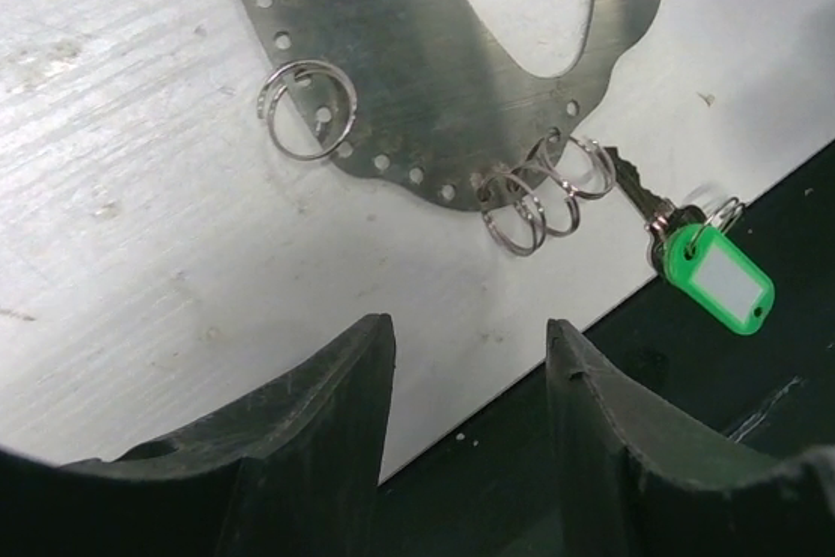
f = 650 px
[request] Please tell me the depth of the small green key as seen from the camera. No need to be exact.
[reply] Roughly 21 cm.
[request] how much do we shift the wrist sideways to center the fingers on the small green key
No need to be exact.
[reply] 7 cm to the right.
